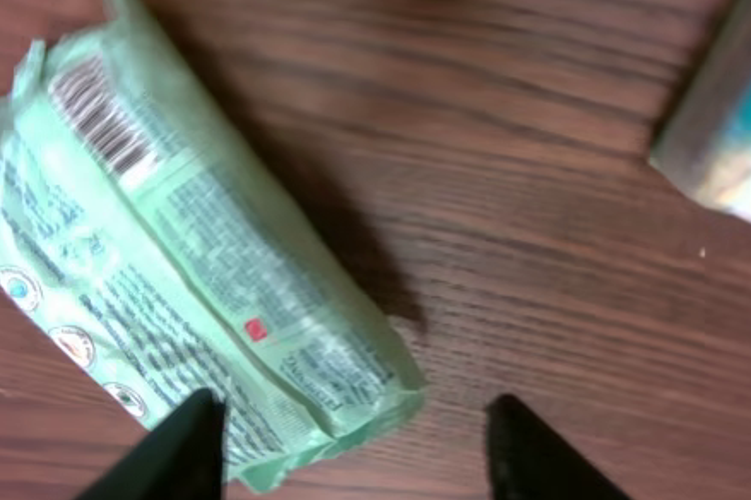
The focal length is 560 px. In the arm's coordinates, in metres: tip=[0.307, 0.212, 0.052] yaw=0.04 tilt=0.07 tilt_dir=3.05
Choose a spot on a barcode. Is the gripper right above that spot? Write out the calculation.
Barcode: at (81, 89)
Spot straight below the gripper: (388, 257)
Gap right in the picture ≈ -0.063 m
Gap up in the picture ≈ 0.049 m
Picture right, in the arm's axes = (cos(yaw), sin(yaw)) = (cos(0.04), sin(0.04)) = (0.999, 0.040)
Picture up, in the arm's axes = (-sin(yaw), cos(yaw)) = (-0.040, 0.999)
Move = gap right * picture right + gap up * picture up = -0.063 * (0.999, 0.040) + 0.049 * (-0.040, 0.999) = (-0.065, 0.046) m
Goal = tip + move = (0.307, 0.212) + (-0.065, 0.046) = (0.242, 0.258) m
Length of the move = sqrt((-0.065)^2 + 0.046^2) = 0.080 m
Lined up (within 0.02 m)? 0.080 >= 0.02, so no
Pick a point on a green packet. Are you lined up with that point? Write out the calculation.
Green packet: at (105, 192)
Spot straight below the gripper: (388, 257)
Gap right in the picture ≈ -0.060 m
Gap up in the picture ≈ 0.027 m
Picture right, in the arm's axes = (cos(yaw), sin(yaw)) = (cos(0.04), sin(0.04)) = (0.999, 0.040)
Picture up, in the arm's axes = (-sin(yaw), cos(yaw)) = (-0.040, 0.999)
Move = gap right * picture right + gap up * picture up = -0.060 * (0.999, 0.040) + 0.027 * (-0.040, 0.999) = (-0.061, 0.025) m
Goal = tip + move = (0.307, 0.212) + (-0.061, 0.025) = (0.246, 0.237) m
Length of the move = sqrt((-0.061)^2 + 0.025^2) = 0.066 m
Lined up (within 0.02 m)? 0.066 >= 0.02, so no
